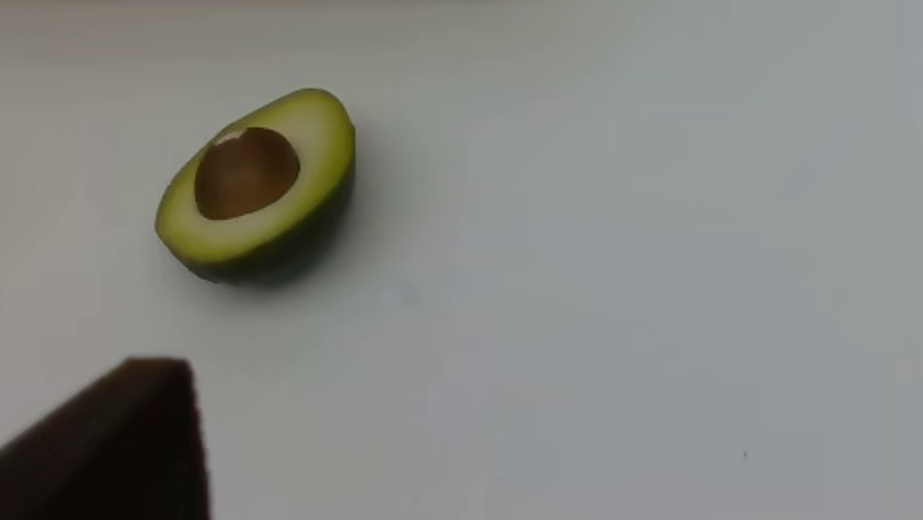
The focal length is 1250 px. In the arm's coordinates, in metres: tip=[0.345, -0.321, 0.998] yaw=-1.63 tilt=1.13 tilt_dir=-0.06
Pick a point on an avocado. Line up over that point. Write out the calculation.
Avocado: pixel (253, 181)
Spot straight below the gripper: below the picture
Offset right in the picture: about -0.123 m
Offset up in the picture: about 0.208 m
Picture right, in the arm's axes = (cos(yaw), sin(yaw)) = (cos(-1.63), sin(-1.63)) = (-0.059, -0.998)
Picture up, in the arm's axes = (-sin(yaw), cos(yaw)) = (0.998, -0.059)
Move = offset right * picture right + offset up * picture up = -0.123 * (-0.059, -0.998) + 0.208 * (0.998, -0.059) = (0.215, 0.110) m
Goal = tip + move = (0.345, -0.321) + (0.215, 0.110) = (0.560, -0.211) m
Distance to move = sqrt(0.215^2 + 0.110^2) = 0.242 m
Lined up before moving (within 0.02 m)? 0.242 >= 0.02, so no
